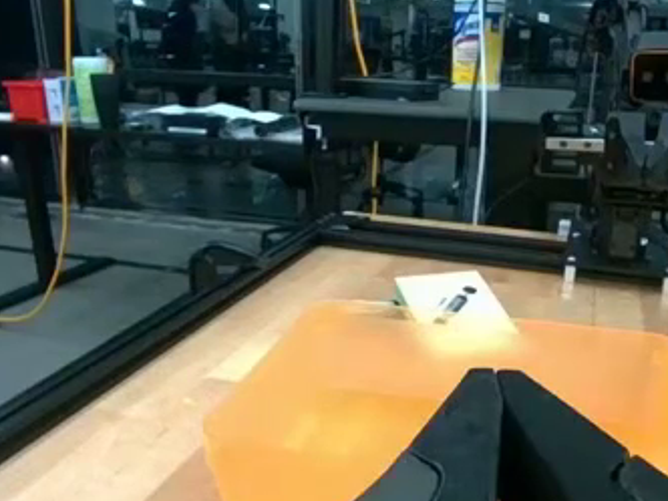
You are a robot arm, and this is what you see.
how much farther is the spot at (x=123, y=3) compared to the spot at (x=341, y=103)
~105 inches
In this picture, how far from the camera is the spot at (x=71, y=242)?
~140 inches
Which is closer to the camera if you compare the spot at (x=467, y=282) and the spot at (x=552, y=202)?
The spot at (x=467, y=282)
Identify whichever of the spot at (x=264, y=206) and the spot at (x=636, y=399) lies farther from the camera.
The spot at (x=264, y=206)
